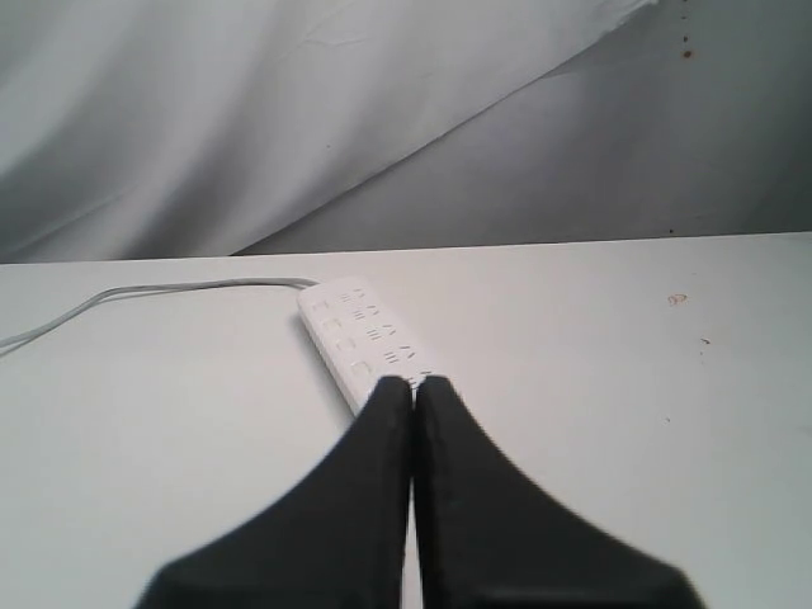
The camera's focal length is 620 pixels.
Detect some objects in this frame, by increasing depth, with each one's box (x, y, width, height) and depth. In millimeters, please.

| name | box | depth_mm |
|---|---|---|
| white power strip | [298, 278, 138, 134] | 520 |
| white curtain | [0, 0, 650, 261] | 1032 |

